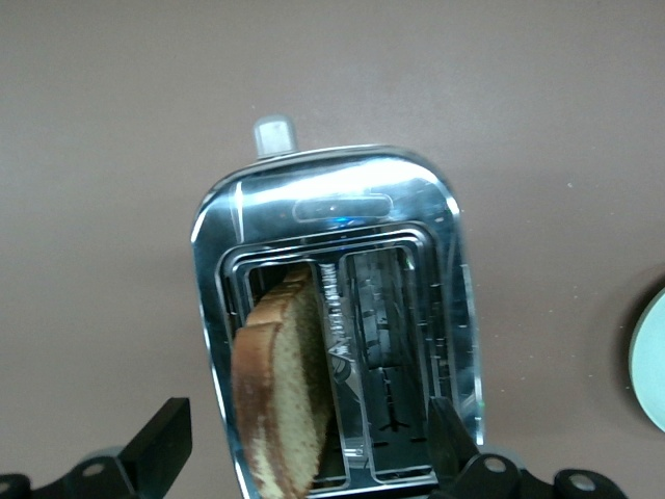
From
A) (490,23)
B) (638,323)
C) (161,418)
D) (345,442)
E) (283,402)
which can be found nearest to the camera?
(161,418)

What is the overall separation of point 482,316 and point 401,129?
20.3cm

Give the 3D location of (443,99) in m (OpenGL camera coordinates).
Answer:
(0.100, 0.145, -0.374)

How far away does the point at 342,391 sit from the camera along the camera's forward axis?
231 millimetres

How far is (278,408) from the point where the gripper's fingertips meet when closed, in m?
0.04

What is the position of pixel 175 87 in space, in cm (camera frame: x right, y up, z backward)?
(-15.2, 15.8, -37.9)

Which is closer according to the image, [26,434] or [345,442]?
[345,442]

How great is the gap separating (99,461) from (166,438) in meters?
0.02

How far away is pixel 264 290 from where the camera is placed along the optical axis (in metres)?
0.23

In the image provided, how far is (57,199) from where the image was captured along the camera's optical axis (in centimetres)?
40.0

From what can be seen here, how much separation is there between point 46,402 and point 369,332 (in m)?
0.40

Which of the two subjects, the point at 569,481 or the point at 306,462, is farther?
the point at 306,462

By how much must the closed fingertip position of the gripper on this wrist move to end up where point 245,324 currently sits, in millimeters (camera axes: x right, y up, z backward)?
(-38, 25, -50)

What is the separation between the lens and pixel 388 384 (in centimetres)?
25.8

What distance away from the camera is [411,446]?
9.64 inches

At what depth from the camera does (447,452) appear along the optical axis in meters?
0.12

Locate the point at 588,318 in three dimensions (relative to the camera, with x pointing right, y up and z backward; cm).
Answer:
(25.7, -6.5, -40.5)

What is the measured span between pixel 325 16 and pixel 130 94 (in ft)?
0.65

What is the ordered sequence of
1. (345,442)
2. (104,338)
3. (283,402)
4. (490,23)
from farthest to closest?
(104,338) → (490,23) → (345,442) → (283,402)

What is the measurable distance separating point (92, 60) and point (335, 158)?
313 millimetres

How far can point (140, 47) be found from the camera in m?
0.37

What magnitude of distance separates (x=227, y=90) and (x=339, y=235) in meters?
0.24

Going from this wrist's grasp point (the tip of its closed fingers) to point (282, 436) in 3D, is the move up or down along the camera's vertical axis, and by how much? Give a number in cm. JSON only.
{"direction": "down", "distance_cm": 2.8}

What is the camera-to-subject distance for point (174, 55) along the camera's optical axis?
374 mm

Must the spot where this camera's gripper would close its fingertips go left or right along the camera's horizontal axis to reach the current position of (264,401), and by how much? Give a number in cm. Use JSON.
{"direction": "left", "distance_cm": 2.2}

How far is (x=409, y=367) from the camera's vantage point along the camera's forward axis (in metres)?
0.24

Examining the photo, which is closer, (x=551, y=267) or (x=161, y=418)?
(x=161, y=418)
